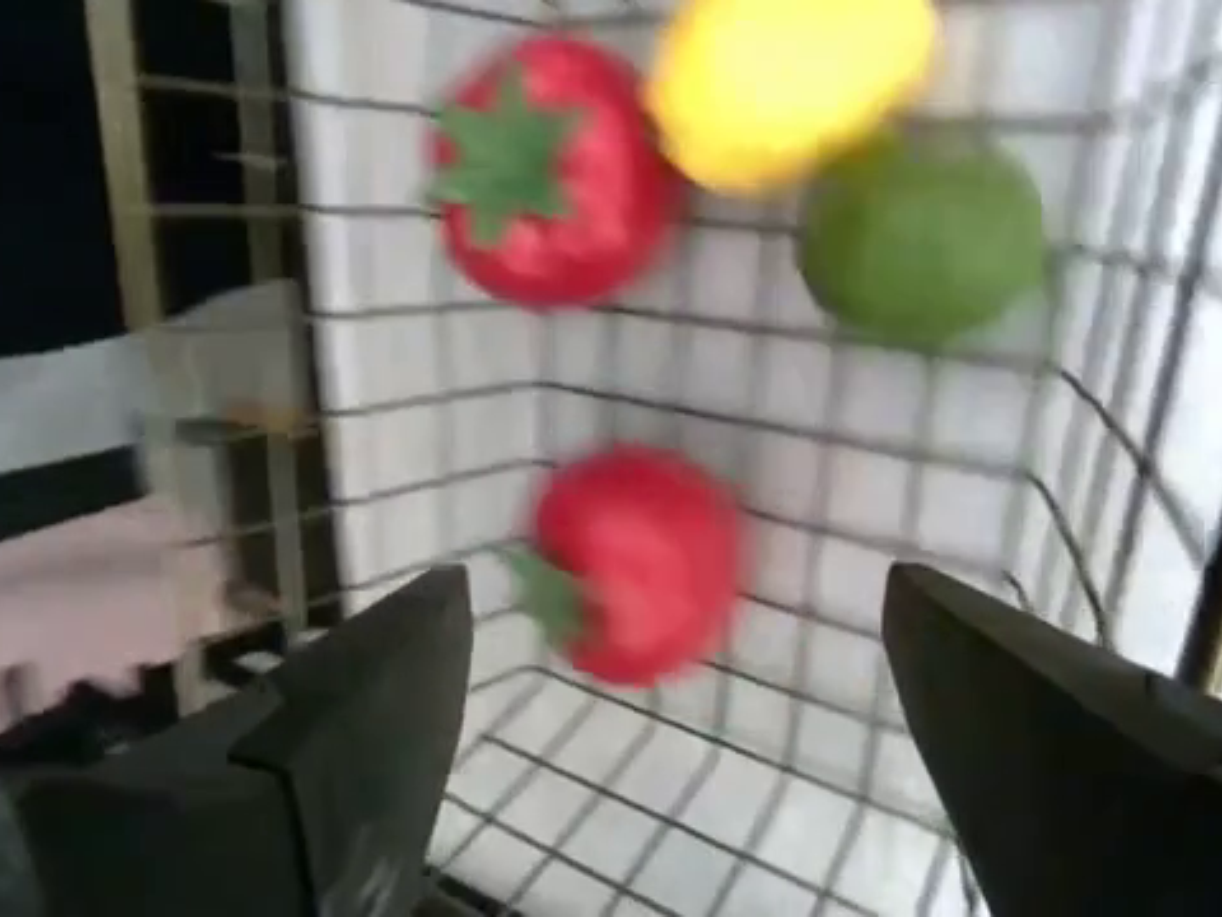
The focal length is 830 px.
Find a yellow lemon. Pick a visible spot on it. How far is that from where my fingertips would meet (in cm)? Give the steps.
Where the fingertips would meet: pixel (686, 606), depth ≈ 10.9 cm
Yellow lemon: pixel (782, 75), depth ≈ 18.0 cm
Ahead = object depth - fingertip depth = 18.0 - 10.9 = 7.1 cm
Right of the fingertips ≈ 2.8 cm
Down from the fingertips ≈ -10.4 cm
Distance = √(ahead² + right² + down²) = √(7.1² + 2.8² + (-10.4)²) = 12.9 cm
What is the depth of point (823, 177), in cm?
21.4
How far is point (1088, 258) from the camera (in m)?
0.201
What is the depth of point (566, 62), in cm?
21.4
